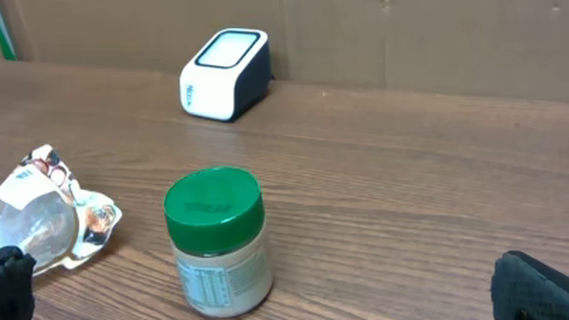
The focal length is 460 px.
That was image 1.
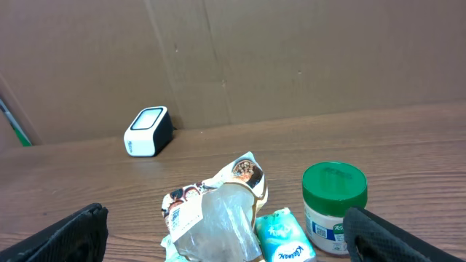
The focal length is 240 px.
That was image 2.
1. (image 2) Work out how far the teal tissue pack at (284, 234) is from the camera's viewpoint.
~26.5cm.
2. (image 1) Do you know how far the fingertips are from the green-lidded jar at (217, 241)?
~20.2cm.
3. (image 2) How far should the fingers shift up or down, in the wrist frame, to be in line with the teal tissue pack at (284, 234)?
Down 14.6cm.
